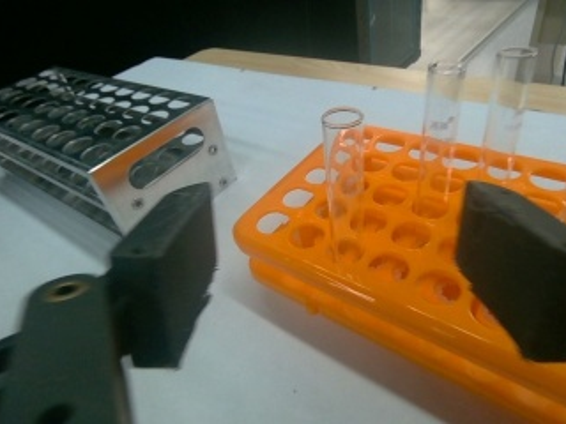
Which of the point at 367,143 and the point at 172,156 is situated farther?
the point at 172,156

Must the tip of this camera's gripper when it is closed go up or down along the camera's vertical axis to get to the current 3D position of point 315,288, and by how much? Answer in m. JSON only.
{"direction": "down", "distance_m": 0.033}

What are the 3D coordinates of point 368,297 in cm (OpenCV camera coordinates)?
(3.6, 3.6, 16.0)

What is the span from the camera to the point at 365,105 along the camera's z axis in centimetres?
38.5

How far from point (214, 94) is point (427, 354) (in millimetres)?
401

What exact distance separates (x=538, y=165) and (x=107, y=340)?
0.216 metres

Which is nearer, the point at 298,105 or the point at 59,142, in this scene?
the point at 59,142

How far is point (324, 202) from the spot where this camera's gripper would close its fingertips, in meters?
0.097

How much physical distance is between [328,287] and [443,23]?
2.872m

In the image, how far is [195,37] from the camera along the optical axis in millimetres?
1180

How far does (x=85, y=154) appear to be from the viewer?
24.9 cm

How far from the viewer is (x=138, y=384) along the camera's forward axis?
0.662 ft

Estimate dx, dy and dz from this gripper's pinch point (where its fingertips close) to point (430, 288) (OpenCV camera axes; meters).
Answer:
(0.045, 0.025, 0.044)

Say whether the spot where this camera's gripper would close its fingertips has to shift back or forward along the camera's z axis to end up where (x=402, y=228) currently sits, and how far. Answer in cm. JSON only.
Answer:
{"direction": "forward", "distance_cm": 7.1}

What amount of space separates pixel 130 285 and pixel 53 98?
334 mm

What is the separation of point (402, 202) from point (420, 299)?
60 mm

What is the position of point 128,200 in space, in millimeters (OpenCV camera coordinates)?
(-99, -7, 255)

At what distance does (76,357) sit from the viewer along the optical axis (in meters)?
0.055

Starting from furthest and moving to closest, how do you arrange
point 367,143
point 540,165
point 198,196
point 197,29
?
1. point 197,29
2. point 367,143
3. point 540,165
4. point 198,196

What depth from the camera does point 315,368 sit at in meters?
0.189

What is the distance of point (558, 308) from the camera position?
0.068 metres

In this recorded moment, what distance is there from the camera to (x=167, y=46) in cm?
109.9

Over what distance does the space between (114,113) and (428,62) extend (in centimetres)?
213.6

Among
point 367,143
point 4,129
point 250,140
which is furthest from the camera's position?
point 250,140

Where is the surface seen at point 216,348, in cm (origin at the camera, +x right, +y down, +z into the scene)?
(-3.5, 7.4, 20.9)

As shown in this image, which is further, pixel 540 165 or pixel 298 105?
pixel 298 105

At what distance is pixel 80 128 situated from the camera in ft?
0.916
